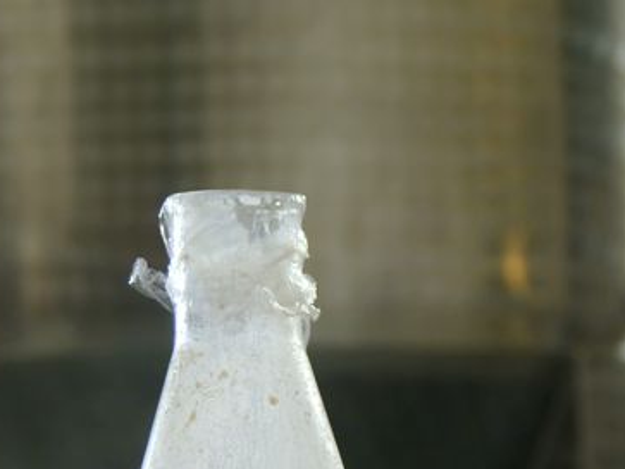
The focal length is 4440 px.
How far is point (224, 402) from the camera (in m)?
1.400
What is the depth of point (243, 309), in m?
1.407
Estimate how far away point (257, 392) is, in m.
1.401
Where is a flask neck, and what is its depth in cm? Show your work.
Pixel: (236, 321)
Opposite edges: (174, 318), (309, 326)
Size in pixels = √((309 - 174)² + (326 - 318)²) = 135 px
Actual size ≈ 4.3 cm
Distance = focal length × actual size / size in pixels = 4440 × 4.3 / 135 = 141.4 cm
